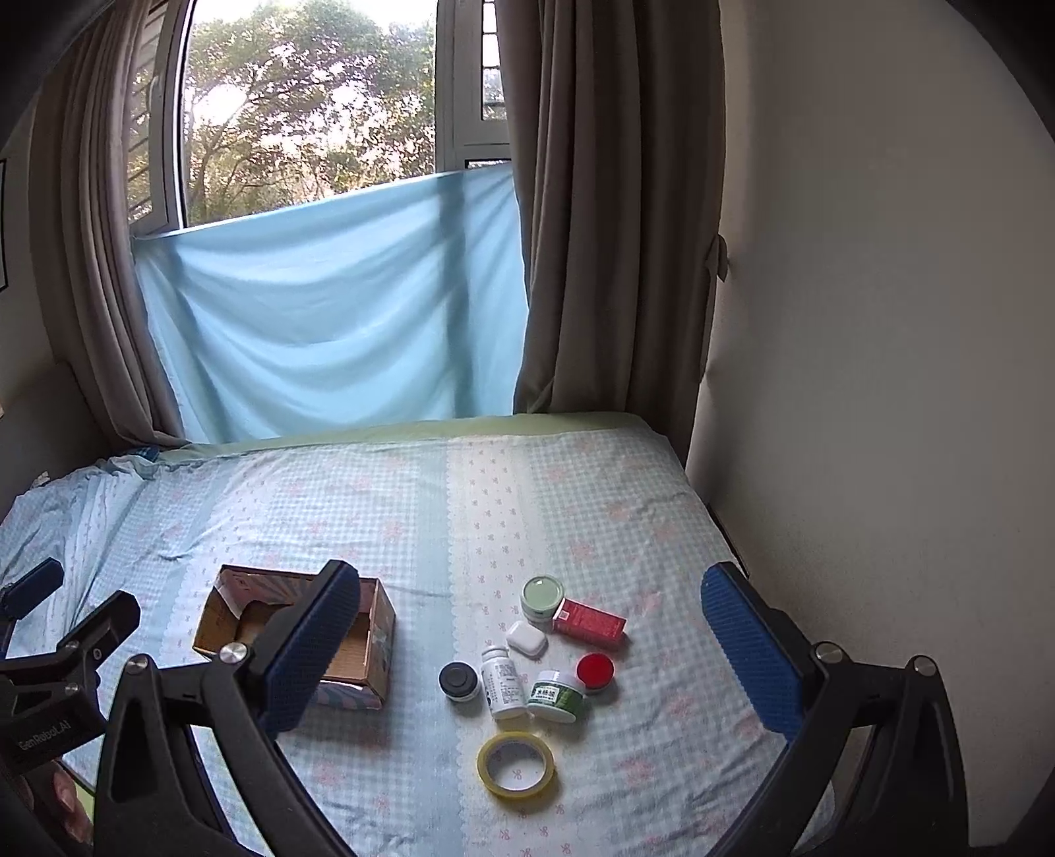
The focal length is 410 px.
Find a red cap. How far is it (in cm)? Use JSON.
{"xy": [595, 670], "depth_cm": 50.0}
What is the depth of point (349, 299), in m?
1.00
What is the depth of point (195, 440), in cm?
117.8
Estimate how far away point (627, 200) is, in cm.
74.4
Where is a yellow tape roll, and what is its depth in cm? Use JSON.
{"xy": [516, 765], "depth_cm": 41.6}
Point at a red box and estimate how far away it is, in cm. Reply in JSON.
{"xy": [589, 621], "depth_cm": 56.0}
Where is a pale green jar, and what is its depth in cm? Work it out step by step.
Pixel: (542, 595)
Endpoints: (528, 620), (552, 576)
Span in pixels = √((552 - 528)² + (620 - 576)²) = 50 px
Actual span ≈ 7.9 cm
Depth = focal length × actual span / span in pixels = 410 × 7.9 / 50 = 64.8 cm
